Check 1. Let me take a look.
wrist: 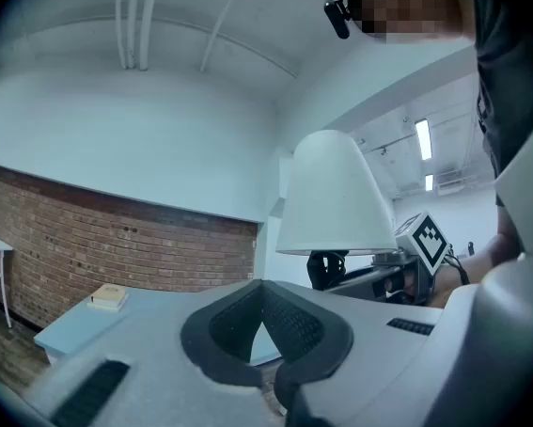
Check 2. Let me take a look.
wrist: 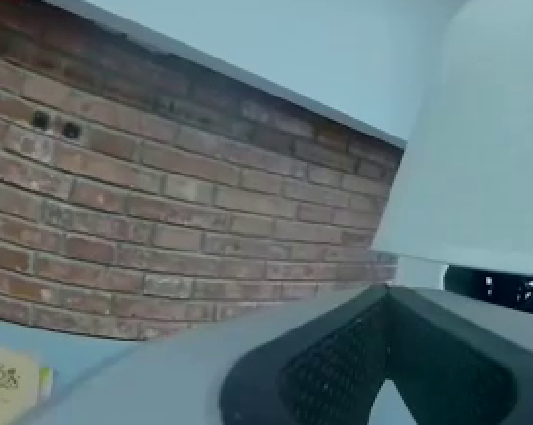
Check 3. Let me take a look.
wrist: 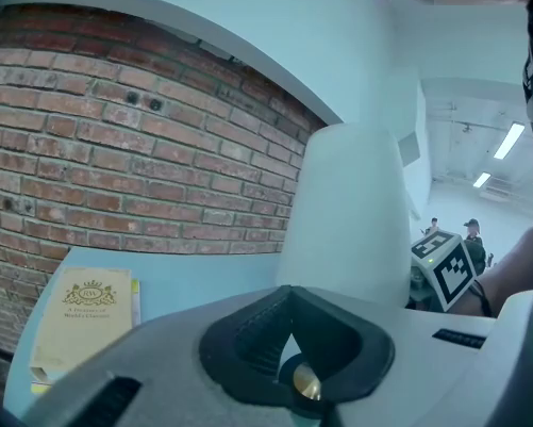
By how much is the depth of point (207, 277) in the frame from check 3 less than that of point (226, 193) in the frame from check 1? 0.65 m
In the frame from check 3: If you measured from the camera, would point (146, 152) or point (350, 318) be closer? Point (350, 318)
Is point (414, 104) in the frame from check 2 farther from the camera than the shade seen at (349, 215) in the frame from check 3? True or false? True
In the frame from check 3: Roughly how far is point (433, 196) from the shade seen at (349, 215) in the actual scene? Roughly 5.76 m
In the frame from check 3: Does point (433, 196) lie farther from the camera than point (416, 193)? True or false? True
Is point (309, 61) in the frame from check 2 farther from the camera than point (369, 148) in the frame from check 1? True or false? False
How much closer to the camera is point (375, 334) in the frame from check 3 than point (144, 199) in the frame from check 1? 0.77 m
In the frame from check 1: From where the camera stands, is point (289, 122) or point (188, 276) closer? Point (188, 276)
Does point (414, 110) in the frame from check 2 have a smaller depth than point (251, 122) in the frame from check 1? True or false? True
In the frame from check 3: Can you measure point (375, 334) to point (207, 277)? Roughly 0.57 m
